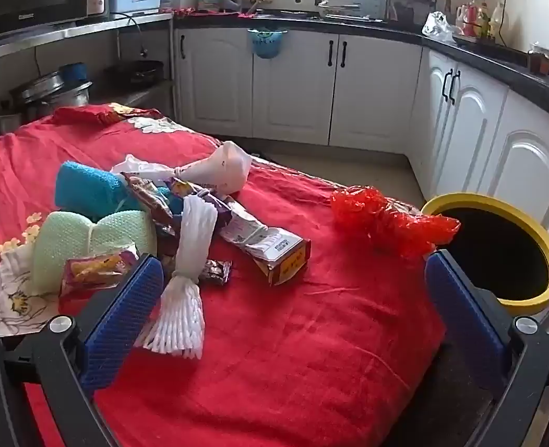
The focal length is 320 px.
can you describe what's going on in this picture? a gripper with two blue-padded fingers is held over a table covered in a red cloth, with a pile of wrappers, plastic, sponge-like items and a small carton on it. a crumpled red plastic bag sits near a black bin with a yellow rim. white cupboards and a dark countertop run along the back.
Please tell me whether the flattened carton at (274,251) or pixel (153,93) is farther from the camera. Pixel (153,93).
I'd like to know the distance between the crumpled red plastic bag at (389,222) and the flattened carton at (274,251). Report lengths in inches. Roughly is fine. 5 inches.
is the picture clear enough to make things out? yes, the main objects are easy to make out, though fine print on the packaging is hard to read.
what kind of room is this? a kitchen
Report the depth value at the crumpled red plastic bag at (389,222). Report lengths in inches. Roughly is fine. 12 inches.
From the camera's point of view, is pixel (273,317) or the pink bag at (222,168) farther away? The pink bag at (222,168).
